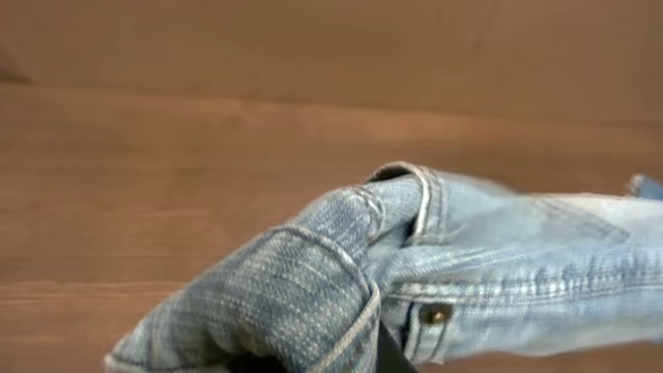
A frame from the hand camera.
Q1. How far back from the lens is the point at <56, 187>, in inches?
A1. 21.1 in.

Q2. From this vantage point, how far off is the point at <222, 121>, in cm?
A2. 65.2 cm.

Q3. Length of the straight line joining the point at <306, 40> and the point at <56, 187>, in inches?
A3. 18.7 in.

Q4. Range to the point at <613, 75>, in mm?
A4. 701 mm.

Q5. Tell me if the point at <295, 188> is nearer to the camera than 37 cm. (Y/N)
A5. N.

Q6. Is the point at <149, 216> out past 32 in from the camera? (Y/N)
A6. N.

